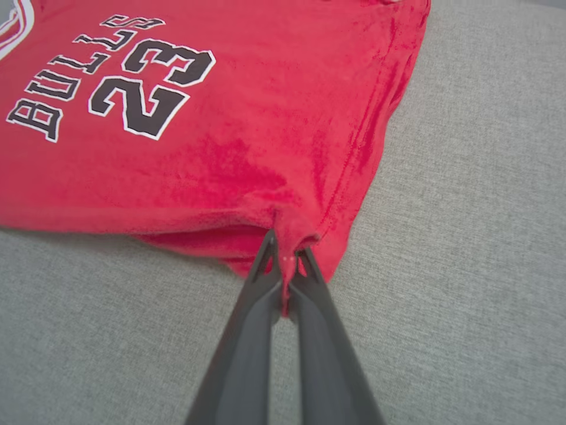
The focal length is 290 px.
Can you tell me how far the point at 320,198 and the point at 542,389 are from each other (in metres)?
0.138

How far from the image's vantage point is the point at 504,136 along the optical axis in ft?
0.624

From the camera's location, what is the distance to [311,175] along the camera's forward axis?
0.175m

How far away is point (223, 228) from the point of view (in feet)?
0.526

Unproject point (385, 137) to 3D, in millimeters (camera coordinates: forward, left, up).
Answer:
(192, -67, 50)

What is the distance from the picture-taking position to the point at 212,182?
0.180 meters

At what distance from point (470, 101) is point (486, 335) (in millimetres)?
155

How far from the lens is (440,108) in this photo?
0.202 meters

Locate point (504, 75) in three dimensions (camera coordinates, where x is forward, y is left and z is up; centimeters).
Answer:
(21.7, -16.8, 10.3)

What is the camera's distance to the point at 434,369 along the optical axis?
0.451 feet

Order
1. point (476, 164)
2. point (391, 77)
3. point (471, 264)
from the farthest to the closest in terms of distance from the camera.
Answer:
point (391, 77), point (476, 164), point (471, 264)

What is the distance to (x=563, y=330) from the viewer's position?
14.0 centimetres

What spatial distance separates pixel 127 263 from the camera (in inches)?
6.67

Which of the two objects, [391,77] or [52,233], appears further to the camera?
[391,77]

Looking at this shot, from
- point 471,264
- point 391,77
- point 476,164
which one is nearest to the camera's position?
point 471,264

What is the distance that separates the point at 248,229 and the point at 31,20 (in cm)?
35.7

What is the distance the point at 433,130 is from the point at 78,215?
23.6cm

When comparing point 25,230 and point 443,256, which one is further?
point 25,230

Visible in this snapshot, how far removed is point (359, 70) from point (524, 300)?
0.179 meters

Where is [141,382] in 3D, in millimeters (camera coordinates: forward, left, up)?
(148, 75, -90)

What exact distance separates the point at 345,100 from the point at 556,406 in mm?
199

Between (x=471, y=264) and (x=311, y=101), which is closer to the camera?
(x=471, y=264)

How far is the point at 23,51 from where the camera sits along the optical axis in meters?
0.262
